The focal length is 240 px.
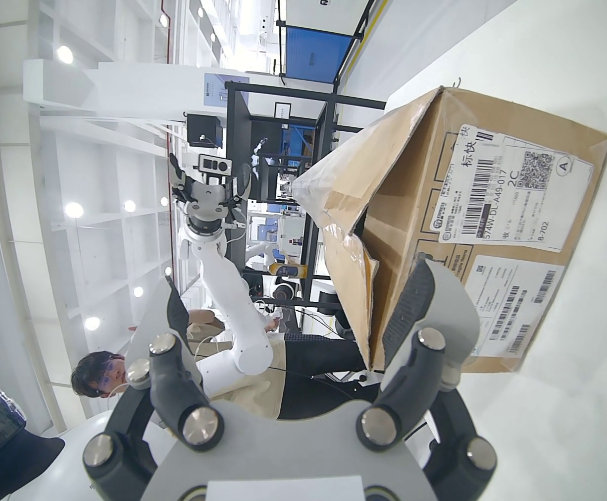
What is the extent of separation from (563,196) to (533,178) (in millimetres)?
36

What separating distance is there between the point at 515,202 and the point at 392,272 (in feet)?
0.358

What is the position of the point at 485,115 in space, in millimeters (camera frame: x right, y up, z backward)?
(126, 93, -155)

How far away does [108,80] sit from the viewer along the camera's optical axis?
10.950 feet

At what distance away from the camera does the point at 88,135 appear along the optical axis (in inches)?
149.71

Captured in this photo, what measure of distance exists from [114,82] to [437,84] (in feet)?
15.811

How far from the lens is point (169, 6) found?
4.021 meters

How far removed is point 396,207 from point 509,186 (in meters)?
0.083

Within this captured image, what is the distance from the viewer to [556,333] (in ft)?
0.672

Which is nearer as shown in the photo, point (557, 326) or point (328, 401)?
point (557, 326)

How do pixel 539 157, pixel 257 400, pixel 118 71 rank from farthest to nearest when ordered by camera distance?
pixel 118 71, pixel 257 400, pixel 539 157

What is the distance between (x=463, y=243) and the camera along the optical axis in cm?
18.7

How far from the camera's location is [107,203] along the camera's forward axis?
14.672 feet

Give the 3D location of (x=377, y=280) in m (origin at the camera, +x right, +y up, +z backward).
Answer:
(0.072, -0.029, -0.232)

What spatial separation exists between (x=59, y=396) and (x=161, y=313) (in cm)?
600.5

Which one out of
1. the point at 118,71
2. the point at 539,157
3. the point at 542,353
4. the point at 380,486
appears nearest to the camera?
the point at 380,486

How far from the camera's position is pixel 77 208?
394.9 cm

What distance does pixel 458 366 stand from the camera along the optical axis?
2.92 inches

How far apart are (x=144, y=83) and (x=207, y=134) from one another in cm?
113.1

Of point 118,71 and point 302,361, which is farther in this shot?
point 118,71

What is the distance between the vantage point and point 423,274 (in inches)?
3.50

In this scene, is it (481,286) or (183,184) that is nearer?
(481,286)

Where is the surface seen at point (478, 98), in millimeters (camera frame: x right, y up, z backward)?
(118, 102, -151)
